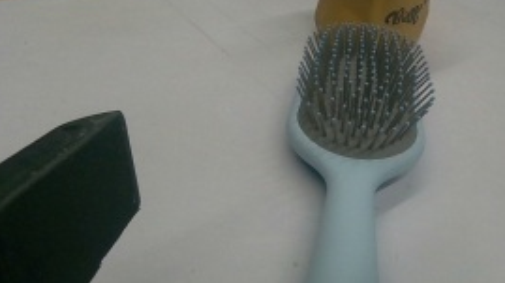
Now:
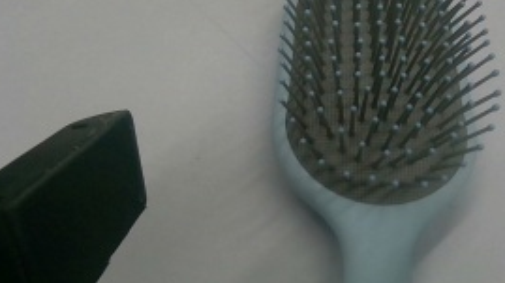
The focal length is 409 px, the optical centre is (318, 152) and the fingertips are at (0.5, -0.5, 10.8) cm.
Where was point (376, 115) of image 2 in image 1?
[358, 107]
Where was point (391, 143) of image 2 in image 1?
[366, 121]
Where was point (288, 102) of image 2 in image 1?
[301, 103]
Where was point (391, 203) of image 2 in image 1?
[363, 158]
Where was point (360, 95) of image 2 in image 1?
[348, 99]
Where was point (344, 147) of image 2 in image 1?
[333, 124]
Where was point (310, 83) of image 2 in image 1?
[316, 95]
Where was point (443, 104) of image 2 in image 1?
[402, 106]
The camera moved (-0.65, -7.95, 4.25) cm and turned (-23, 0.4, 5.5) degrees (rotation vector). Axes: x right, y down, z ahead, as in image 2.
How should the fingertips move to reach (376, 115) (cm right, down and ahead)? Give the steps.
In image 1: (358, 107)
Lens distortion: small
With the camera's turn undone = (358, 107) rotated by (23, -0.4, -5.5) degrees = (347, -81)
Disparity in y = -81 - 115 = -196 px
Pixels from centre = -81 - 152 = -233 px
Depth = (focal length * move down - pixels from centre * move ahead) / disparity = (409 * (-7.95) - (-233) * 4.25) / (-196) = (-3251.55 - (-990.25)) / (-196) = -2261.3 / (-196) = 11.5 cm
Right of the camera = (x - centre x) * depth / focal length = (376 - 318) * 11.5 / 409 = 1.6 cm
Down from the camera = (y - centre y) * depth / focal length = (115 - 152) * 11.5 / 409 = -1.0 cm
From the fingertips = (right, down, depth) - fingertips = (1.6, -1.0, 11.5) - (0.5, -0.5, 10.8) = (1.1, -0.5, 0.7) cm
Between the fingers? maybe
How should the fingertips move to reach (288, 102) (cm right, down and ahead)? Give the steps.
In image 1: (301, 103)
Lens distortion: small
With the camera's turn undone = (301, 103) rotated by (23, -0.4, -5.5) degrees = (281, -80)
Disparity in y = -80 - 102 = -182 px
Pixels from centre = -80 - 152 = -232 px
Depth = (focal length * move down - pixels from centre * move ahead) / disparity = (409 * (-7.95) - (-232) * 4.25) / (-182) = (-3251.55 - (-986)) / (-182) = -2265.55 / (-182) = 12.4 cm
Right of the camera = (x - centre x) * depth / focal length = (288 - 318) * 12.4 / 409 = -0.9 cm
Down from the camera = (y - centre y) * depth / focal length = (102 - 152) * 12.4 / 409 = -1.5 cm
From the fingertips = (right, down, depth) - fingertips = (-0.9, -1.5, 12.4) - (0.5, -0.5, 10.8) = (-1.4, -1.0, 1.6) cm
Between the fingers? no
